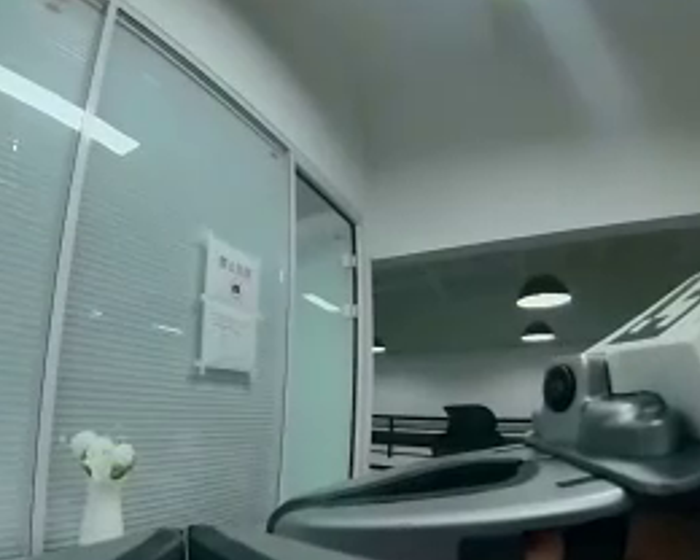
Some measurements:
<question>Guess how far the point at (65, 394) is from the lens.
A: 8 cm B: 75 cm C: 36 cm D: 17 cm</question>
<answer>B</answer>
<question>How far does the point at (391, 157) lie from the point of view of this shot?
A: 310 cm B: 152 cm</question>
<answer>A</answer>
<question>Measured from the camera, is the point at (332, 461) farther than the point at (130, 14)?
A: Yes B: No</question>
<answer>A</answer>
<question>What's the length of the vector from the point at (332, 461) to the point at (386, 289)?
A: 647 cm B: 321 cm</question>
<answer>B</answer>
